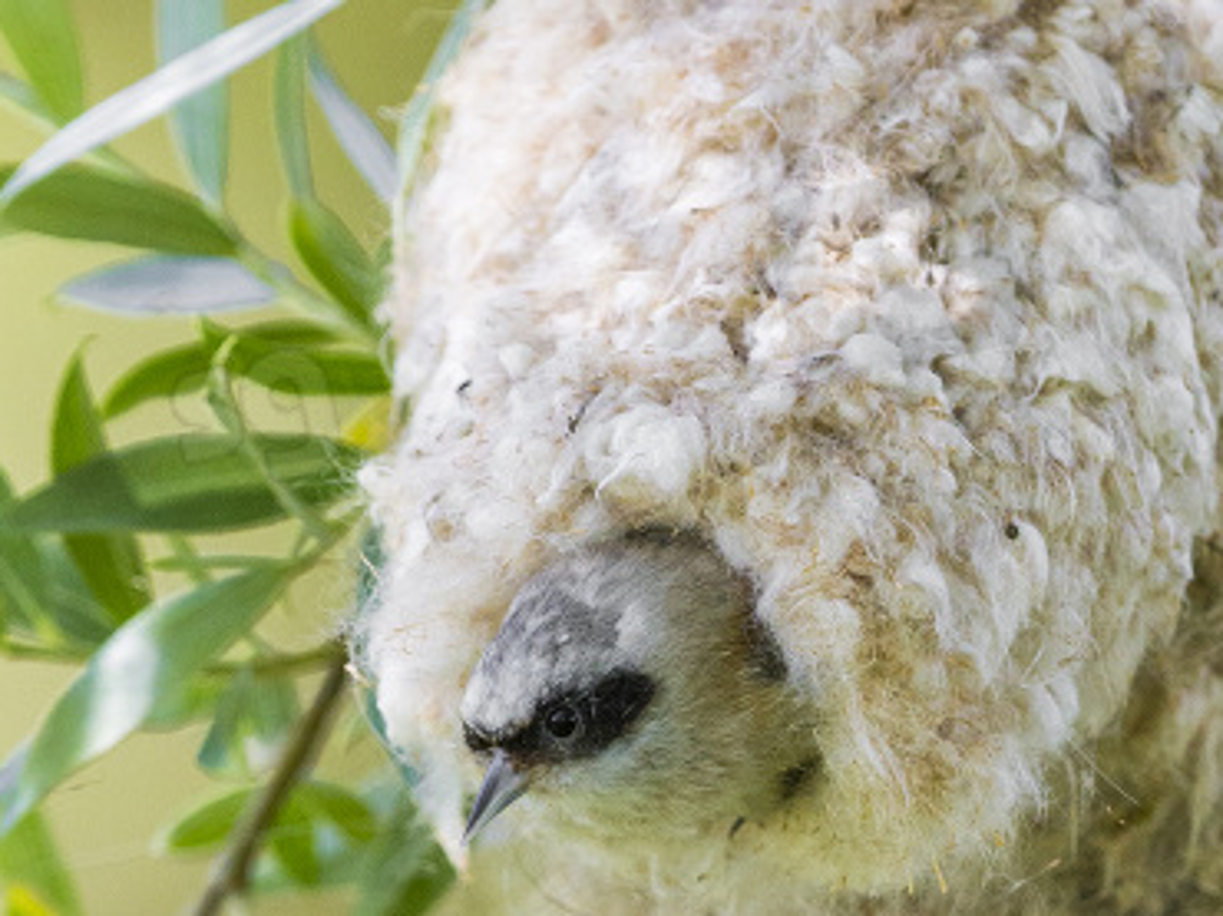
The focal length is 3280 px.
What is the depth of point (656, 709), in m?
0.231
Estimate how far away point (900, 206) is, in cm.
25.0
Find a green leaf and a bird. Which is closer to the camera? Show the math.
Green leaf: pixel (193, 14), depth ~ 33.7 cm
Bird: pixel (636, 699), depth ~ 23.0 cm
Compare the depths: 23.0 < 33.7
Closer: bird
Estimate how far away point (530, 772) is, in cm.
23.2
